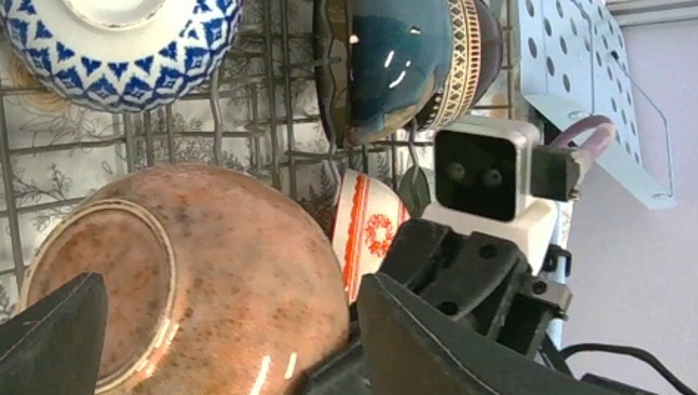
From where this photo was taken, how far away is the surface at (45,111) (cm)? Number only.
30
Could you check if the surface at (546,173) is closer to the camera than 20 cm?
nope
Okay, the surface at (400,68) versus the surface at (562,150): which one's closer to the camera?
surface at (562,150)
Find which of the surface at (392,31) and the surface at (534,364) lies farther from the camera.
surface at (392,31)
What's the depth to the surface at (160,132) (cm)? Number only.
36
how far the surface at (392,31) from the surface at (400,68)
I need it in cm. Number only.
2
